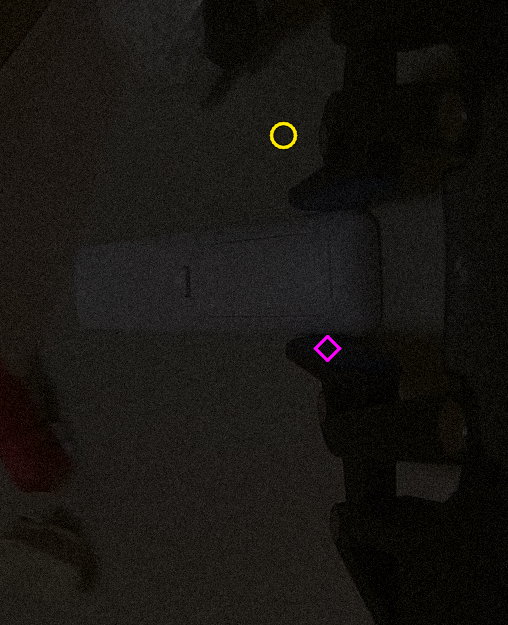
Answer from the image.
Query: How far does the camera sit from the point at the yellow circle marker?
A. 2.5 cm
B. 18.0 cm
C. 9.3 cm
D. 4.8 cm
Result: B
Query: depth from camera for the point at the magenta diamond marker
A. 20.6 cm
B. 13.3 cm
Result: B
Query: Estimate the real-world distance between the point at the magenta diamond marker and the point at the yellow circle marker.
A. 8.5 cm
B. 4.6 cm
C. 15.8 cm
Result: A
